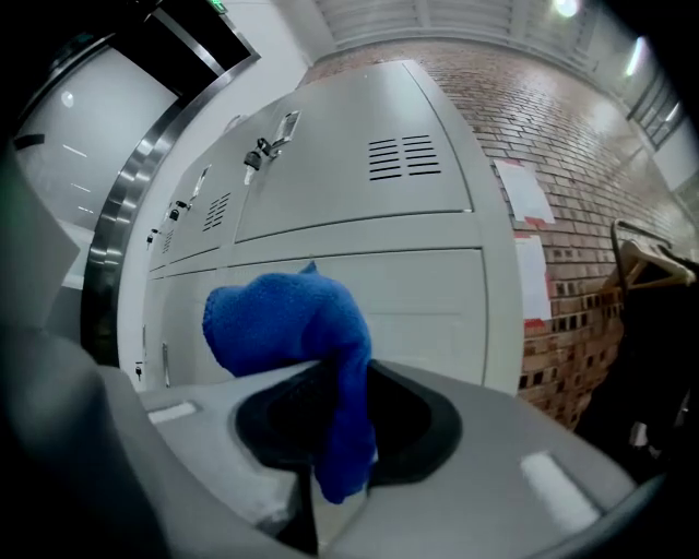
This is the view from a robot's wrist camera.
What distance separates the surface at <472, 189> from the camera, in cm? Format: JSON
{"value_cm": 11.3}

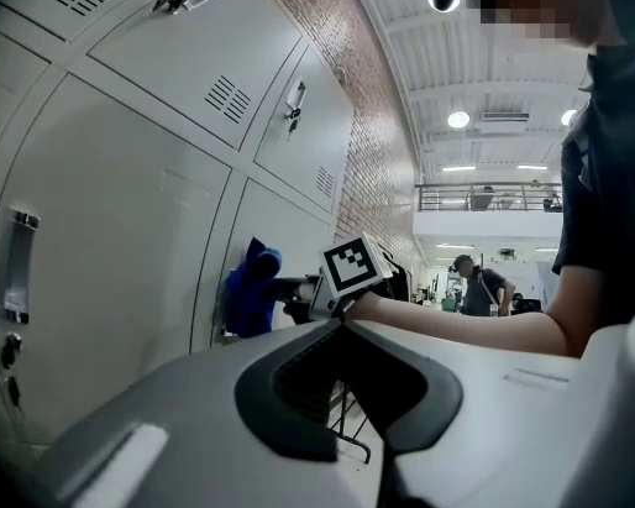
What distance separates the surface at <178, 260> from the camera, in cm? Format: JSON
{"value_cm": 21.6}

